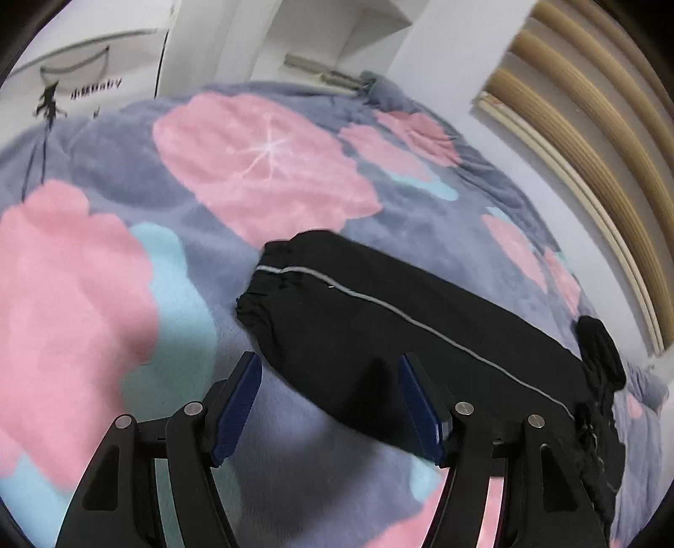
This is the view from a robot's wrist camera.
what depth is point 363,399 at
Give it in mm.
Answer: The depth is 141 millimeters.
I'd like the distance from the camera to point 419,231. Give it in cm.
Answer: Roughly 30.8 centimeters from the viewpoint.
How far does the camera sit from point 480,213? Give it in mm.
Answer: 480 millimeters from the camera.
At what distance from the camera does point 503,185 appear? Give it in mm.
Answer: 624 millimeters or so.
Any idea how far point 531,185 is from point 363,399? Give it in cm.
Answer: They're about 86.6 centimeters apart.
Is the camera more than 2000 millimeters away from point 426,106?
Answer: Nope
